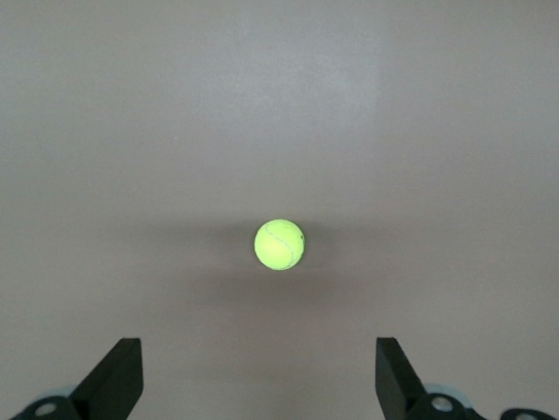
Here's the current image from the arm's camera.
1. How long is a straight line from the fingertips to the small fuzzy yellow-green tennis ball near (278, 239) (m)? Roughly is fine.
Around 0.30 m.
